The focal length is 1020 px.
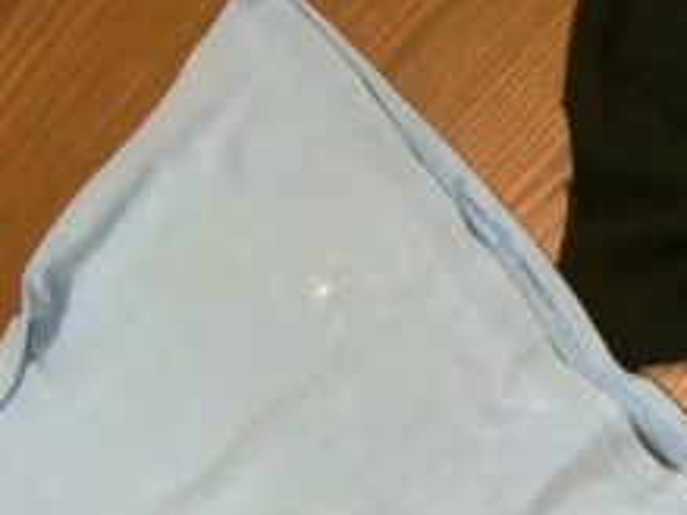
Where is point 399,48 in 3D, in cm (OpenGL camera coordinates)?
(2.6, 8.8, -44.5)

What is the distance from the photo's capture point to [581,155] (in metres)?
0.39

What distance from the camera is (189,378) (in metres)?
0.46

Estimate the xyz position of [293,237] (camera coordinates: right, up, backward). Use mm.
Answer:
(-19, 8, -449)

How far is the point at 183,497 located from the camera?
450mm

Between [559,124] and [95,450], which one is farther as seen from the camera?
[95,450]

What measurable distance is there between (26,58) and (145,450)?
198 mm

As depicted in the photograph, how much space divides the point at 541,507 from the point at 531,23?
0.643 feet

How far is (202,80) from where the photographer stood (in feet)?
1.56

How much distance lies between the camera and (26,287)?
1.588 ft

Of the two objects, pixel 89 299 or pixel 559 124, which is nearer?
pixel 559 124

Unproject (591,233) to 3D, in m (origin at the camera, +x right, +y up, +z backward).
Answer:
(0.095, 0.009, -0.383)

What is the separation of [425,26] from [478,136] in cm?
5.5

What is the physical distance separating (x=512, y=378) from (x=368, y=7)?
17.3 cm

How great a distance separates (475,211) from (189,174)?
134 millimetres

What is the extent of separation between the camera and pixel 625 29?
393 millimetres

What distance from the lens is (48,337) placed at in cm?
49.2

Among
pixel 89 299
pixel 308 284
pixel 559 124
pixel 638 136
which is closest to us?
pixel 638 136

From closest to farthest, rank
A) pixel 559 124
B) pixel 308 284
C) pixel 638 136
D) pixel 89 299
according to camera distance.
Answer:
pixel 638 136 < pixel 559 124 < pixel 308 284 < pixel 89 299

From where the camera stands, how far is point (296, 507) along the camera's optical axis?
42.7 cm

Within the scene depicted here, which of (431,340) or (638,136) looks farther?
(431,340)

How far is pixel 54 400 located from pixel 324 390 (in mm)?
133

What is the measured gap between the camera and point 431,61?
0.44 metres
